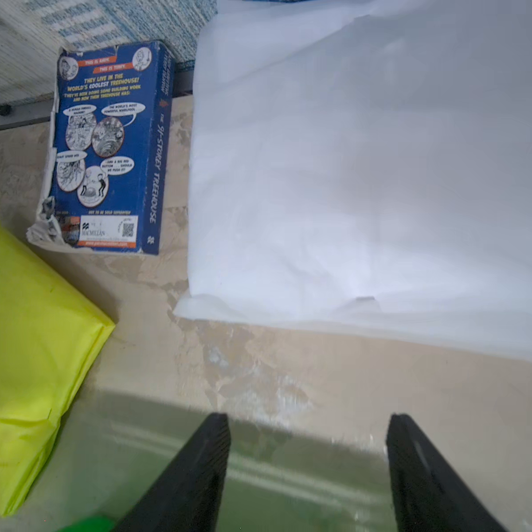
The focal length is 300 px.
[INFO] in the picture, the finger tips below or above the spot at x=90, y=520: above
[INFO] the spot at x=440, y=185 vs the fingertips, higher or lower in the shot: higher
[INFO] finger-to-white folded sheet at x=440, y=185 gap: 152 millimeters
